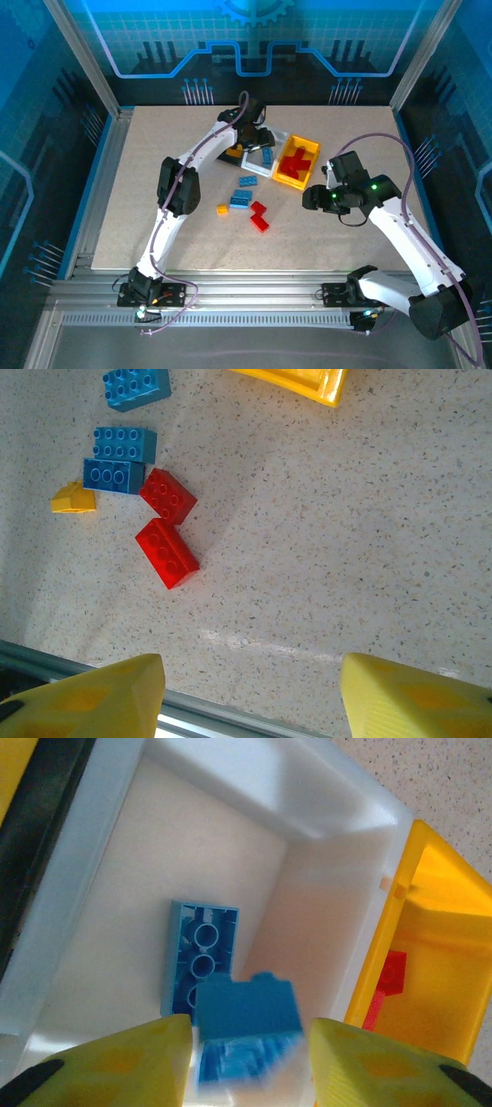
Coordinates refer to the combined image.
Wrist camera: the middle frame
The loose red brick at 167,496 closer than 0.3 meters to the fingertips? Return a boolean.
True
